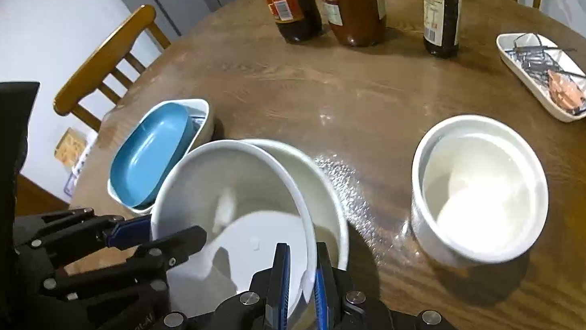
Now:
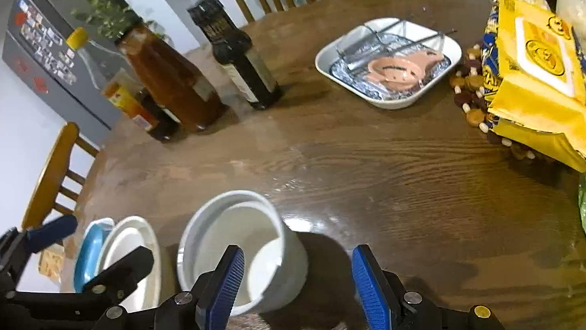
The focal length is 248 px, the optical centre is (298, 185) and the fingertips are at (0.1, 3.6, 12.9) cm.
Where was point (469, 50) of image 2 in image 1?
out of view
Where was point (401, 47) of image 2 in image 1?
[556, 70]
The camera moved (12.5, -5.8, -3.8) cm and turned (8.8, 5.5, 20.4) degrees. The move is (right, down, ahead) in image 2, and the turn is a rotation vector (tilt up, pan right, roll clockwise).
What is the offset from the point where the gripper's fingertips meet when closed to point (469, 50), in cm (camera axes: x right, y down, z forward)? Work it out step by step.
Same point in image 1: out of view, so can't triangulate
Estimated depth ~ 18.6 cm
Right of the camera ~ 17.8 cm
Down from the camera ~ -14.0 cm
From the fingertips = (right, down, depth) - fingertips = (17.8, -14.0, 18.6) - (0.1, 3.6, 12.9) = (17.7, -17.6, 5.7) cm
Is that point where the fingertips would close? no
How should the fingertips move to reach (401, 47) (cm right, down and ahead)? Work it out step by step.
Same point in image 1: (556, 70)
Lens distortion: too large to triangulate
Estimated depth ~ 23.0 cm
Right of the camera ~ 11.5 cm
Down from the camera ~ -15.4 cm
From the fingertips = (right, down, depth) - fingertips = (11.5, -15.4, 23.0) - (0.1, 3.6, 12.9) = (11.4, -19.0, 10.1) cm
Is that point where the fingertips would close? no
